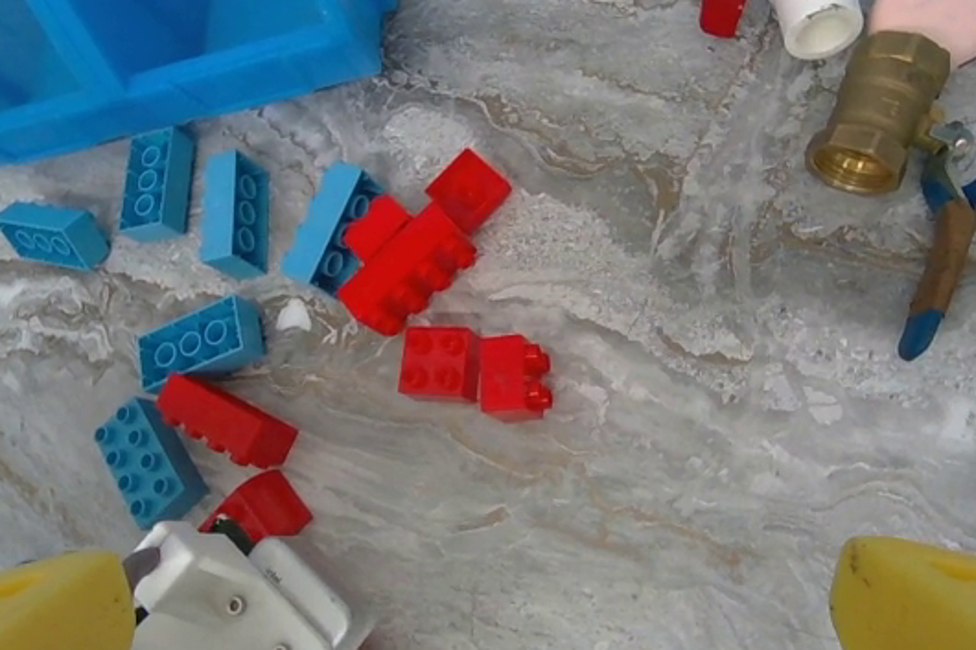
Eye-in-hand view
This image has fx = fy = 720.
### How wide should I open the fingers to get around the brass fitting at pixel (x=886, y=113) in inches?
about 1.6 inches

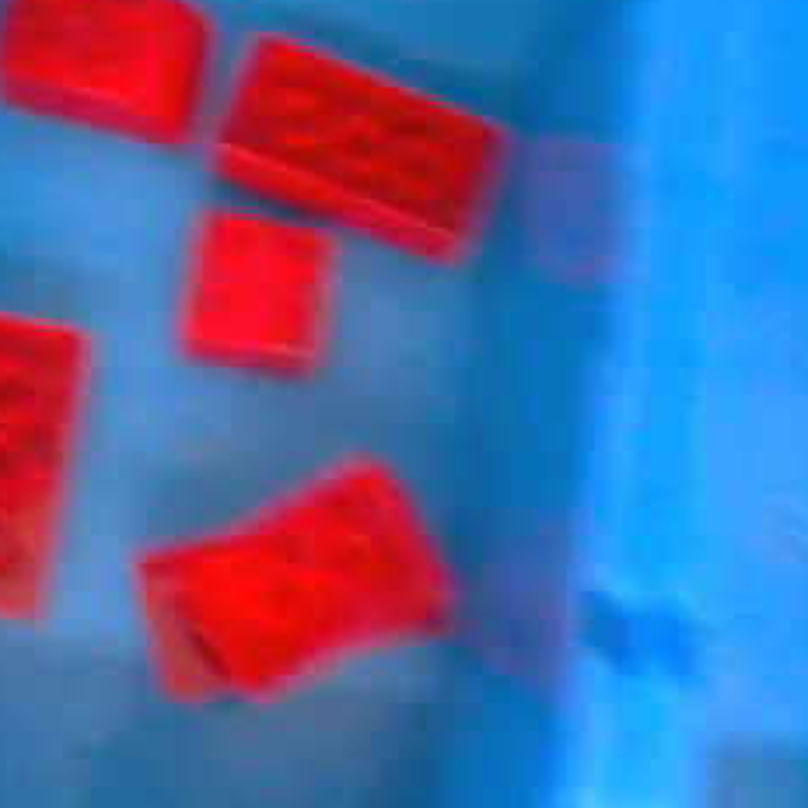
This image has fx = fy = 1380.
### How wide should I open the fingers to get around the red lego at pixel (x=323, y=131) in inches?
about 1.4 inches

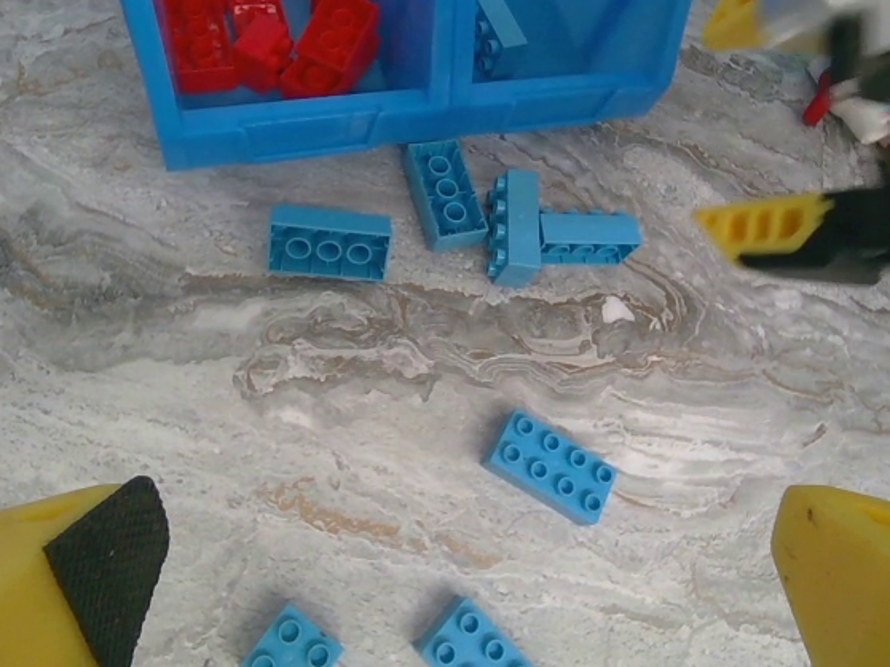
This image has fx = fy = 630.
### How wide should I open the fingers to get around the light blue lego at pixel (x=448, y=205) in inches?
about 1.4 inches

